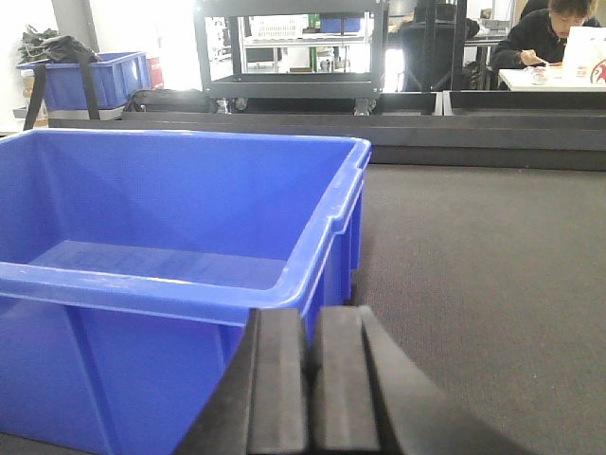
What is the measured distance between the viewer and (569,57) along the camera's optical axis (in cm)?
205.0

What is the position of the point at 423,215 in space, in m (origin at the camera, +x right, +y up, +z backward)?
(0.192, -0.005, -0.741)

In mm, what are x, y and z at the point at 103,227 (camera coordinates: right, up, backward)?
(-279, -22, -662)

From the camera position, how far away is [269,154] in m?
0.561

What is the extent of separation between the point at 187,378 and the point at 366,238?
1.381ft

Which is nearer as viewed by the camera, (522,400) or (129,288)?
(129,288)

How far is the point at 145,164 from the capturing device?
0.604 m

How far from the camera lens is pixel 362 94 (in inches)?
63.94

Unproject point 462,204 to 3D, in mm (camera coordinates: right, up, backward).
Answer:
(265, 13, -777)

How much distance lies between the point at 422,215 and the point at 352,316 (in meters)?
0.660

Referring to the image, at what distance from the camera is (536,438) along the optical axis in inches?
14.23

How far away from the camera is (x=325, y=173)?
0.553m

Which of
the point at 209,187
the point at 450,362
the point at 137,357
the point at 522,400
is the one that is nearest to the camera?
the point at 137,357

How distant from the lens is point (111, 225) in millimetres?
657

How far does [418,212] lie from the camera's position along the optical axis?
29.62 inches

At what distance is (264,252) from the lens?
613mm

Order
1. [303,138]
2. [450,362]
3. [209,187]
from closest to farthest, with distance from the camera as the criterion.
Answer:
[450,362], [303,138], [209,187]

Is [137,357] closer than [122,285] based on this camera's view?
No

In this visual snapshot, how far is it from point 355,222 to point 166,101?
1.176 meters

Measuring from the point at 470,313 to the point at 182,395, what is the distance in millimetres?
330

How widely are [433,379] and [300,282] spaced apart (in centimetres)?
19.9

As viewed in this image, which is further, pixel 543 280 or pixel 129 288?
pixel 543 280

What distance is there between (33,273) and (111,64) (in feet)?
4.673
